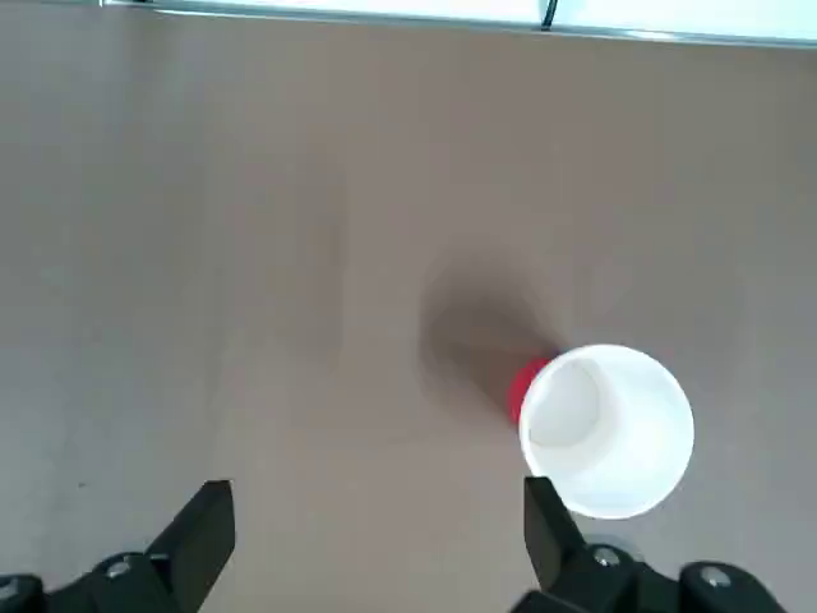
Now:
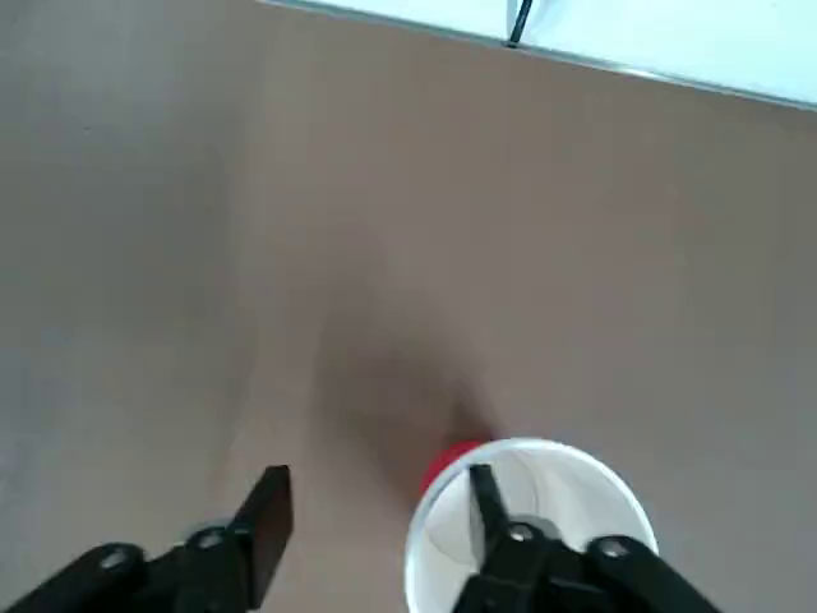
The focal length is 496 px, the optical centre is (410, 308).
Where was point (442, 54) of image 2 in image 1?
[486, 45]
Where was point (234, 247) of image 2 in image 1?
[342, 226]
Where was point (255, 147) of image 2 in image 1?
[347, 145]
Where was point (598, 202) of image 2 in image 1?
[627, 155]
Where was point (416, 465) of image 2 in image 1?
[501, 377]
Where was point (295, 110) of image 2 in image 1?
[374, 110]
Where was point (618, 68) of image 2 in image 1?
[637, 34]
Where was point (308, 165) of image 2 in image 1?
[390, 154]
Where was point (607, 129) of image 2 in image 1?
[630, 92]
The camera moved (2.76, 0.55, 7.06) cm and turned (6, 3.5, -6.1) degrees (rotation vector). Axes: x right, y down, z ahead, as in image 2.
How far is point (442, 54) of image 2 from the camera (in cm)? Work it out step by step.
Match in image 1: (486, 45)
Lens distortion: small
Without the rotation = (486, 45) rotated by (-6, -3.5, 6.1) degrees = (476, 117)
Parallax in y = 117 − 54 = 63 px
Pixels from centre = 117 − 308 = -191 px
Depth = (focal length × move down − pixels from centre × move ahead) / parallax = (496 × 0.55 − (-191) × 7.06) / 63 = (272.8 − (-1348.46)) / 63 = 1621.26 / 63 = 25.7 cm
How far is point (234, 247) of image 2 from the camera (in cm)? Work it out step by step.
Match in image 1: (342, 226)
Lens distortion: small
Without the rotation = (342, 226) rotated by (-6, -3.5, 6.1) degrees = (318, 270)
Parallax in x = 318 − 234 = 84 px
Pixels from centre = 318 − 410 = -92 px
Depth = (focal length × move right − pixels from centre × move ahead) / parallax = (496 × 2.76 − (-92) × 7.06) / 84 = (1368.96 − (-649.52)) / 84 = 2018.48 / 84 = 24.0 cm
